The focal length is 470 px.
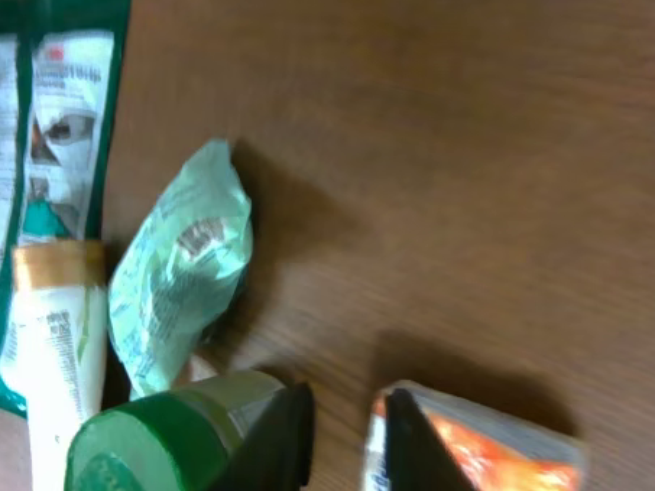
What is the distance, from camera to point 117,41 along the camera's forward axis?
311 millimetres

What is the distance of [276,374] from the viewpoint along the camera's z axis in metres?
0.243

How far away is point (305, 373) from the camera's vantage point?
235 millimetres

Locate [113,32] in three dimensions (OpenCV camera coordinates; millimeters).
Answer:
(-142, -142, 313)

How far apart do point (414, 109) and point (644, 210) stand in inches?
4.06

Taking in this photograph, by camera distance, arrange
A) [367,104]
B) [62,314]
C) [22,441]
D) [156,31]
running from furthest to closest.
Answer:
[22,441], [156,31], [62,314], [367,104]

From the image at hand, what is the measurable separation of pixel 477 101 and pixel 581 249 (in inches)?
3.00

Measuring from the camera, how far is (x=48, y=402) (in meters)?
0.261

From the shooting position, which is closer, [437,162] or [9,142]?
[437,162]

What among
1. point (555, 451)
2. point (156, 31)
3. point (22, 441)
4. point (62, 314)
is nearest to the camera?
point (555, 451)

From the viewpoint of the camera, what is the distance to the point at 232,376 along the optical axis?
0.729 ft

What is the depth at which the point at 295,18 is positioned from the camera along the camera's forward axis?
251mm

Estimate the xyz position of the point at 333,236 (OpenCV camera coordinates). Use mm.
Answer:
(3, -5, 233)

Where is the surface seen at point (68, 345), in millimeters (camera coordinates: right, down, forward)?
(-141, 55, 257)

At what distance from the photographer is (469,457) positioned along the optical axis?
6.69 inches

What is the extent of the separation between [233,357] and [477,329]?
0.431 feet

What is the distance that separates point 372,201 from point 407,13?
0.091 meters

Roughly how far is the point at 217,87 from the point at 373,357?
6.97 inches

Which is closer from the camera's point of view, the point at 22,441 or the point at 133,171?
the point at 133,171

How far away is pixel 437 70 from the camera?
0.213 meters

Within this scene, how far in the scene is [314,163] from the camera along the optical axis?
24.0cm

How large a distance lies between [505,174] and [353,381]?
11.7 cm

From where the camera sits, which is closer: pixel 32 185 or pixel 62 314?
pixel 62 314
